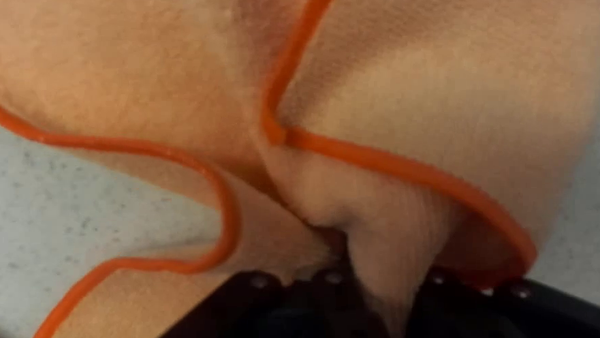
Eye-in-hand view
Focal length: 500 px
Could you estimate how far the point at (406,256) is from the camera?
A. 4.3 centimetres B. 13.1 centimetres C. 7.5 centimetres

B.

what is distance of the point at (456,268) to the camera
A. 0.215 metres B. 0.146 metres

B.

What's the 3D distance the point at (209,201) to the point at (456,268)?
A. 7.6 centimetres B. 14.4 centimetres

A.

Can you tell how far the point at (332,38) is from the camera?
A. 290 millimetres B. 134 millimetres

B.

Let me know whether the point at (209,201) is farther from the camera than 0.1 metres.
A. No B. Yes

B.

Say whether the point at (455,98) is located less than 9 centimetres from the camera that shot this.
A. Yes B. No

B.

